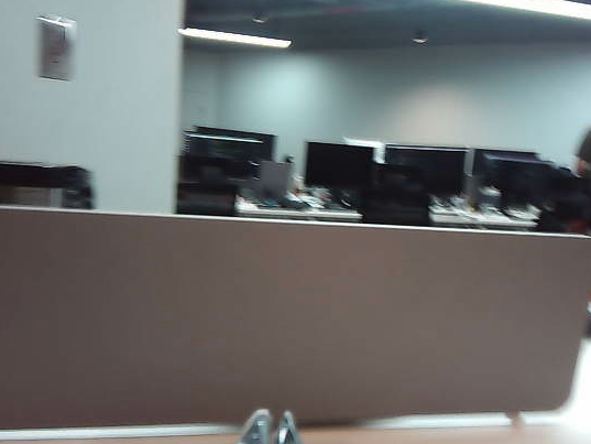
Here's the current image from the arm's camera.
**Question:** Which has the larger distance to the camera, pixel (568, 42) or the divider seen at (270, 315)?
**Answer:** Pixel (568, 42).

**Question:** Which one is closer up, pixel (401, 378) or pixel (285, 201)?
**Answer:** Pixel (401, 378).

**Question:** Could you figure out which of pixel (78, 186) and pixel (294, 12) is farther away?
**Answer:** Pixel (294, 12).

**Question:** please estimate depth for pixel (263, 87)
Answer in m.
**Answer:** 5.9 meters.

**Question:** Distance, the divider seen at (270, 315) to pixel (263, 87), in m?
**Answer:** 5.4 meters.

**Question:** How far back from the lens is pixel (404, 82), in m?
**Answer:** 5.7 meters.

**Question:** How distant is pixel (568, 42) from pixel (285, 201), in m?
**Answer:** 3.5 meters.

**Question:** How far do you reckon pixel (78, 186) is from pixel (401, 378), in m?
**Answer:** 0.8 meters.

